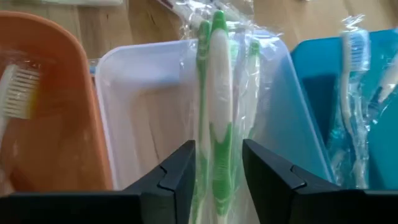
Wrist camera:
Operator question: is the teal bin at column 384, row 149 to the gripper's left in this view?
[1] No [2] Yes
=> [1] No
How much should the hand move in the plane at right angles to the fingers to point right at the wrapped green-and-white toothbrush at column 216, row 93?
[1] left: 0.3 cm; up: 2.6 cm [2] left: 0.3 cm; down: 2.6 cm
=> [1] left: 0.3 cm; up: 2.6 cm
Estimate the distance from the camera to the wrapped green-and-white toothbrush at column 216, row 93.
[1] 11.2 cm [2] 8.0 cm [3] 4.0 cm [4] 5.7 cm
=> [1] 11.2 cm
